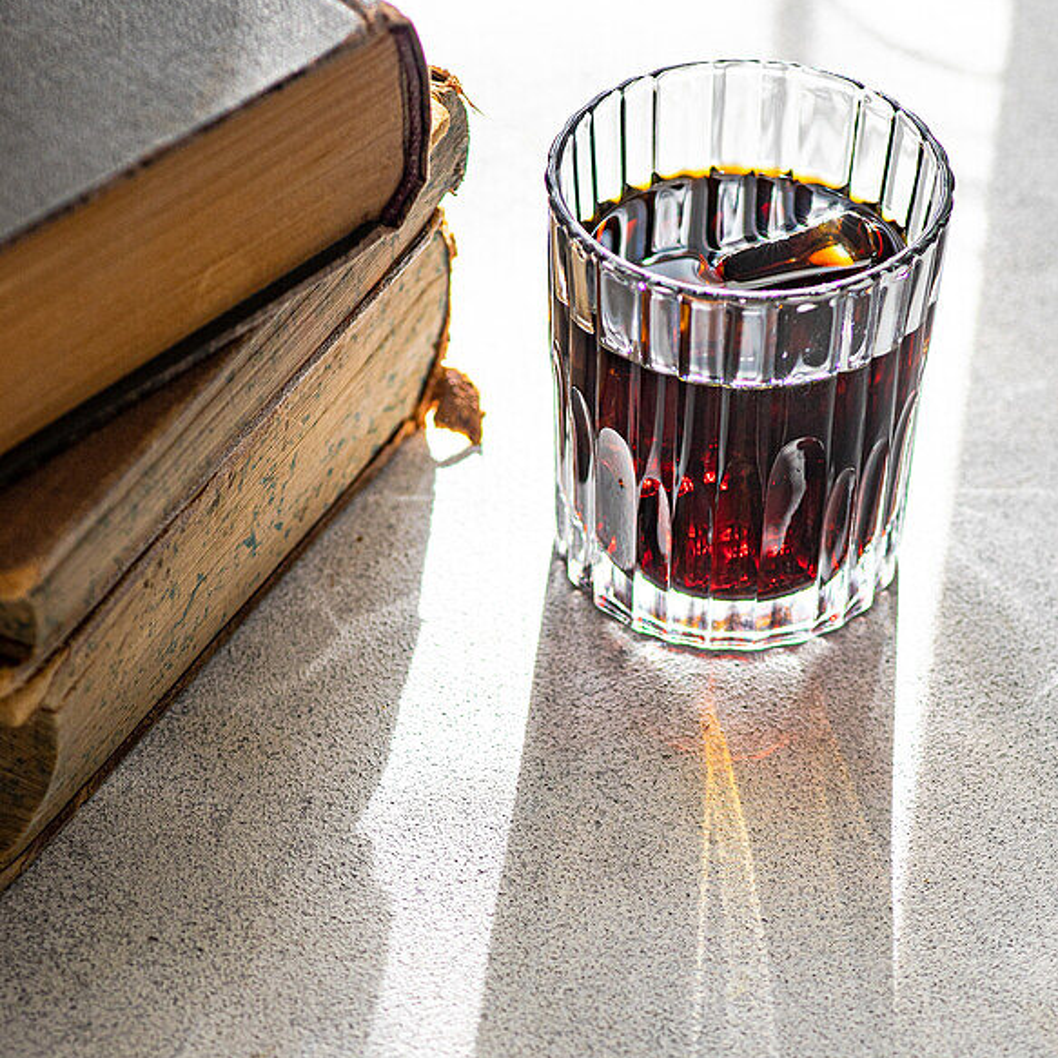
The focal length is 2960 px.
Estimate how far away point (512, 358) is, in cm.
71.4
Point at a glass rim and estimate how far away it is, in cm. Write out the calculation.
Pixel: (730, 291)
Opposite edges: (547, 182), (950, 205)
Size in pixels = sqrt((950 - 547)^2 + (205 - 182)^2) = 404 px
Real size ≈ 7.9 cm
Distance = focal length * real size / size in pixels = 2960 * 7.9 / 404 = 57.9 cm
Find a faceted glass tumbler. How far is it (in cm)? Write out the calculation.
Pixel: (730, 376)
Opposite edges: (721, 646), (754, 64)
Size in pixels = sqrt((754 - 721)^2 + (646 - 64)^2) = 583 px
Real size ≈ 12.1 cm
Distance = focal length * real size / size in pixels = 2960 * 12.1 / 583 = 61.4 cm
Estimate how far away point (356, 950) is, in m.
0.583
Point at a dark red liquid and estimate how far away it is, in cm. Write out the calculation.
Pixel: (734, 440)
Opposite edges: (697, 176), (757, 596)
Size in pixels = sqrt((757 - 697)^2 + (596 - 176)^2) = 424 px
Real size ≈ 8.7 cm
Distance = focal length * real size / size in pixels = 2960 * 8.7 / 424 = 60.7 cm
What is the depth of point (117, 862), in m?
0.595
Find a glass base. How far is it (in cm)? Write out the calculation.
Pixel: (719, 612)
Opposite edges: (568, 576), (871, 603)
Size in pixels = sqrt((871 - 568)^2 + (603 - 576)^2) = 304 px
Real size ≈ 6.5 cm
Distance = focal length * real size / size in pixels = 2960 * 6.5 / 304 = 63.3 cm
